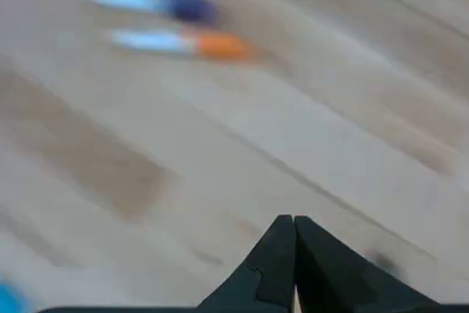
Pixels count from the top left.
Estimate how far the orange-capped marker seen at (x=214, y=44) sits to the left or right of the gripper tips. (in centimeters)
Taken left-right from the claw, the orange-capped marker seen at (x=214, y=44) is located 3.8 centimeters to the left.
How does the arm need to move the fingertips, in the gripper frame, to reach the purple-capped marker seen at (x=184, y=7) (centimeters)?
In the tool frame, the purple-capped marker seen at (x=184, y=7) is offset from the fingertips by 5.8 centimeters to the left, 6.7 centimeters up and 16.0 centimeters forward.
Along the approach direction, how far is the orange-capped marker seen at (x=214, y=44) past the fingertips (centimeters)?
Counting only the direction the gripper points, the orange-capped marker seen at (x=214, y=44) is ahead of the jaw tips by 14.8 centimeters.
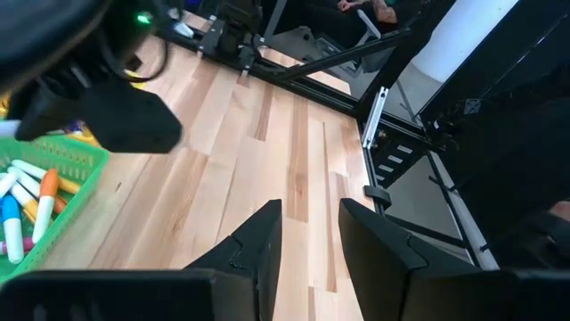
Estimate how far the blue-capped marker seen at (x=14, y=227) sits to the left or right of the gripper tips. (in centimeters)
Taken left-right from the claw, the blue-capped marker seen at (x=14, y=227) is located 27.2 centimeters to the left.
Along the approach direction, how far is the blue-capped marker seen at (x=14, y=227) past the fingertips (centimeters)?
Counting only the direction the gripper points, the blue-capped marker seen at (x=14, y=227) is ahead of the jaw tips by 13.9 centimeters.
